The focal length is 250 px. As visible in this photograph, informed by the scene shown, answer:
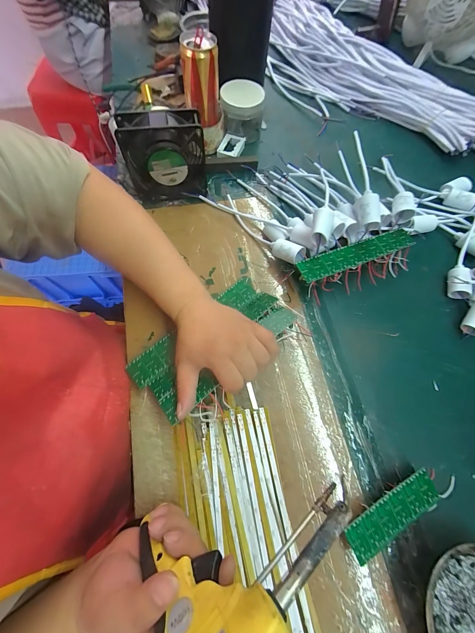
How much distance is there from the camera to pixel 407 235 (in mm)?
386

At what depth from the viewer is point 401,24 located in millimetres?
628

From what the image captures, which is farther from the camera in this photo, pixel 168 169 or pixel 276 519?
pixel 168 169

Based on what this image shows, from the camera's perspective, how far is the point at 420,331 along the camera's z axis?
1.204 ft

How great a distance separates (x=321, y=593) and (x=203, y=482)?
0.533 ft

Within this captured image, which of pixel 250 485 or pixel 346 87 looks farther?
pixel 346 87

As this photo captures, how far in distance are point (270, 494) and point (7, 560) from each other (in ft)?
0.755

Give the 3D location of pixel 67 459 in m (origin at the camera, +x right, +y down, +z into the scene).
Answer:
(-0.159, 0.135, 0.231)

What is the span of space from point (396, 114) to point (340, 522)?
28.63 inches

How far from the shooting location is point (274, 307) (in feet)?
1.134

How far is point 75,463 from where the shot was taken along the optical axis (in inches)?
9.24

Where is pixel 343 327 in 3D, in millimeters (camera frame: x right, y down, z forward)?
(160, 17, 370)

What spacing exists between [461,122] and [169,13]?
0.714m

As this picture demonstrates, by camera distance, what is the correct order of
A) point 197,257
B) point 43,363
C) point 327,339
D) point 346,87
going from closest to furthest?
point 43,363
point 327,339
point 197,257
point 346,87

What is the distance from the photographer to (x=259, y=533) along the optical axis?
0.868 feet

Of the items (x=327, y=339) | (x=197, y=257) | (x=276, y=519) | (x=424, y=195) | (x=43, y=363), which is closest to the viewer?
(x=43, y=363)

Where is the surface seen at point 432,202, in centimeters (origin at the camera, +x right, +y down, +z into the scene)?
(35.6, -20.7, 44.5)

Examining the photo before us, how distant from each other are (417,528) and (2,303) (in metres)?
0.482

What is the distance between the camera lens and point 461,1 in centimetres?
48.9

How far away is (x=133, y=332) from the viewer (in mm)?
351

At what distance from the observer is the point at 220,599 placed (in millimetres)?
177

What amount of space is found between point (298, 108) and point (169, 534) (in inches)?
29.87

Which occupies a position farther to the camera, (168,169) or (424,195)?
(424,195)
